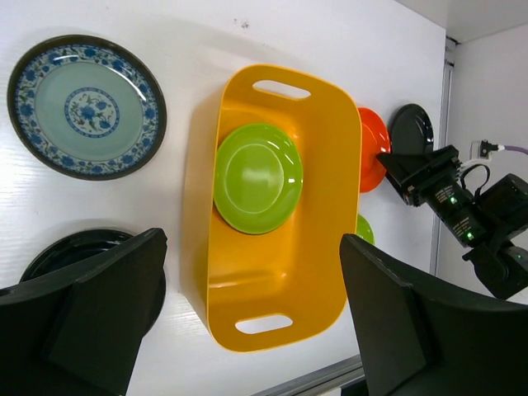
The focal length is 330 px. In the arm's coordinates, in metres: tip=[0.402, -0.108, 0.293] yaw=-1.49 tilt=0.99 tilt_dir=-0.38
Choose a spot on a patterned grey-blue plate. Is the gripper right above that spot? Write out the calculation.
Patterned grey-blue plate: at (87, 106)
Spot straight below the gripper: (126, 207)
Gap right in the image ≈ -0.041 m
Gap up in the image ≈ 0.112 m
Image right, in the arm's axes = (cos(yaw), sin(yaw)) = (cos(-1.49), sin(-1.49)) = (0.081, -0.997)
Image up, in the arm's axes = (-sin(yaw), cos(yaw)) = (0.997, 0.081)
Move = gap right · image right + gap up · image up = -0.041 · (0.081, -0.997) + 0.112 · (0.997, 0.081) = (0.108, 0.050) m
New position = tip + move = (0.402, -0.108) + (0.108, 0.050) = (0.510, -0.058) m
Distance to move = √(0.108² + 0.050²) = 0.119 m
Lined up (within 0.02 m)? 0.119 ≥ 0.02, so no
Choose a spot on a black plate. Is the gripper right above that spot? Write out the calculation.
Black plate: at (78, 248)
Spot straight below the gripper: (126, 207)
Gap right in the image ≈ -0.050 m
Gap up in the image ≈ -0.041 m
Image right, in the arm's axes = (cos(yaw), sin(yaw)) = (cos(-1.49), sin(-1.49)) = (0.081, -0.997)
Image up, in the arm's axes = (-sin(yaw), cos(yaw)) = (0.997, 0.081)
Move = gap right · image right + gap up · image up = -0.050 · (0.081, -0.997) + (-0.041) · (0.997, 0.081) = (-0.045, 0.047) m
New position = tip + move = (0.402, -0.108) + (-0.045, 0.047) = (0.357, -0.061) m
Distance to move = √((-0.045)² + 0.047²) = 0.065 m
Lined up (within 0.02 m)? 0.065 ≥ 0.02, so no
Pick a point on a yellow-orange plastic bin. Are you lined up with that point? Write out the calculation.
Yellow-orange plastic bin: at (280, 267)
Spot straight below the gripper: (126, 207)
Gap right in the image ≈ 0.228 m
Gap up in the image ≈ -0.100 m
Image right, in the arm's axes = (cos(yaw), sin(yaw)) = (cos(-1.49), sin(-1.49)) = (0.081, -0.997)
Image up, in the arm's axes = (-sin(yaw), cos(yaw)) = (0.997, 0.081)
Move = gap right · image right + gap up · image up = 0.228 · (0.081, -0.997) + (-0.100) · (0.997, 0.081) = (-0.081, -0.235) m
New position = tip + move = (0.402, -0.108) + (-0.081, -0.235) = (0.321, -0.343) m
Distance to move = √((-0.081)² + (-0.235)²) = 0.249 m
Lined up (within 0.02 m)? 0.249 ≥ 0.02, so no
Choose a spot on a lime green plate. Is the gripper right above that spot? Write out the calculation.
Lime green plate: at (257, 176)
Spot straight below the gripper: (126, 207)
Gap right in the image ≈ 0.166 m
Gap up in the image ≈ 0.041 m
Image right, in the arm's axes = (cos(yaw), sin(yaw)) = (cos(-1.49), sin(-1.49)) = (0.081, -0.997)
Image up, in the arm's axes = (-sin(yaw), cos(yaw)) = (0.997, 0.081)
Move = gap right · image right + gap up · image up = 0.166 · (0.081, -0.997) + 0.041 · (0.997, 0.081) = (0.054, -0.162) m
New position = tip + move = (0.402, -0.108) + (0.054, -0.162) = (0.456, -0.270) m
Distance to move = √(0.054² + (-0.162)²) = 0.171 m
Lined up (within 0.02 m)? 0.171 ≥ 0.02, so no
